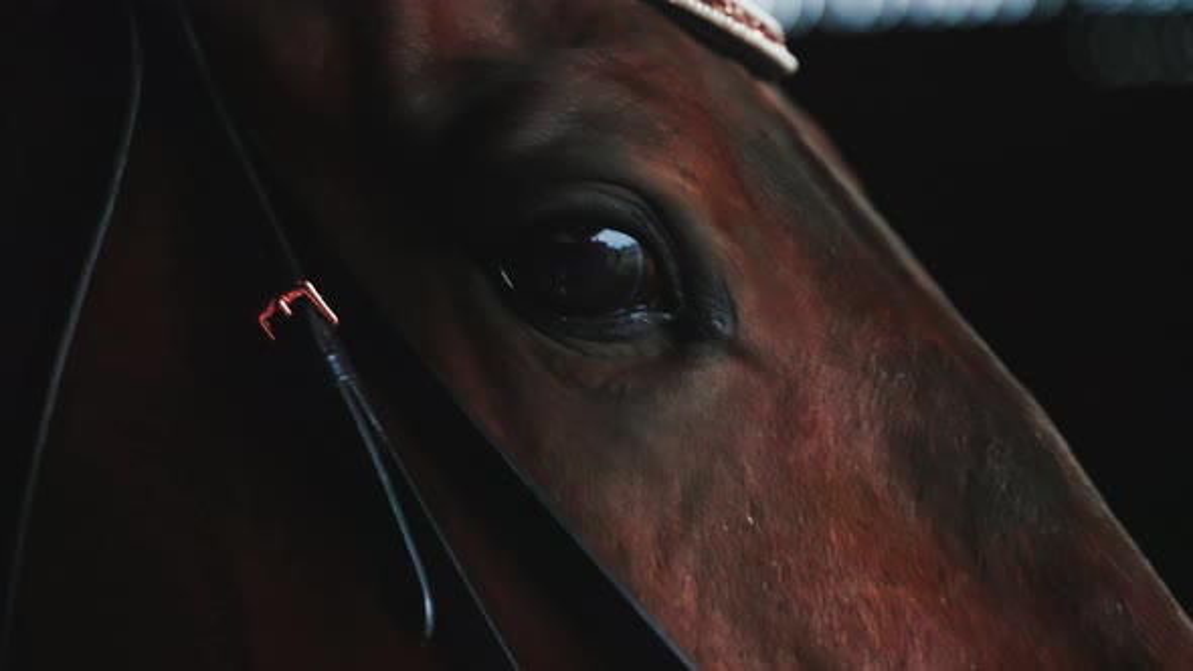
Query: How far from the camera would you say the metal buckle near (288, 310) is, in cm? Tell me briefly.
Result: From where the picture was taken, the metal buckle near (288, 310) is about 47.0 centimeters away.
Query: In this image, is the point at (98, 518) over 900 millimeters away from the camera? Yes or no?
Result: no
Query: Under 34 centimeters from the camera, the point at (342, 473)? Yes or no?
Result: no
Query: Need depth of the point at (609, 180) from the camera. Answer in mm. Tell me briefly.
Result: Looking through the camera, the point at (609, 180) is about 482 millimeters away.
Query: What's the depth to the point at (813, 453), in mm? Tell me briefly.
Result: The distance from the camera to the point at (813, 453) is 477 millimeters.
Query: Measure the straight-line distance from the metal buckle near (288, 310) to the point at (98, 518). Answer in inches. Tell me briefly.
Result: The 3D distance between the metal buckle near (288, 310) and the point at (98, 518) comes to 2.7 inches.
